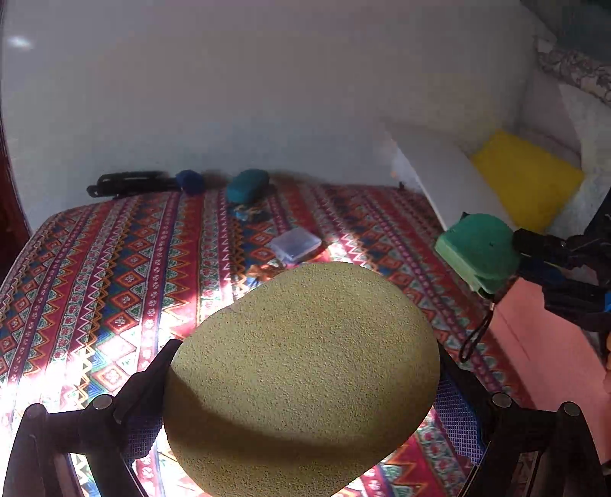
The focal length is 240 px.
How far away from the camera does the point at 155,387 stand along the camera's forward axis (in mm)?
69

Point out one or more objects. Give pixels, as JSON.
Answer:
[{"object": "yellow sponge", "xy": [302, 367]}]

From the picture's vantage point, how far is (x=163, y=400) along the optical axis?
0.070m

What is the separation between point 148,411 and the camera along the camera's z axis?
0.194 feet

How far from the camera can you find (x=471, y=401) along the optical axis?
5.7 centimetres
